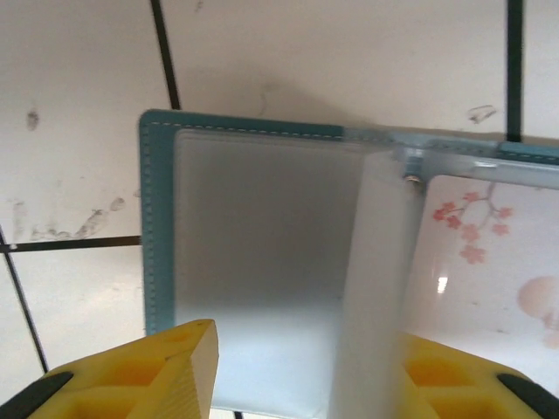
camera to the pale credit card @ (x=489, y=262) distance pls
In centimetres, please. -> 9.5 centimetres
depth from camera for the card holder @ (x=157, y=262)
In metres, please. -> 0.127 metres
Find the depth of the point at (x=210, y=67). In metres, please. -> 0.110 metres
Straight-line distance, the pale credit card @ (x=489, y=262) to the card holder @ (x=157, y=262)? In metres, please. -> 0.108 metres
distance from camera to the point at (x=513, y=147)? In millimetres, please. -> 92 millimetres
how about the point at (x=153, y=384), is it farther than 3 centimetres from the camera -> yes
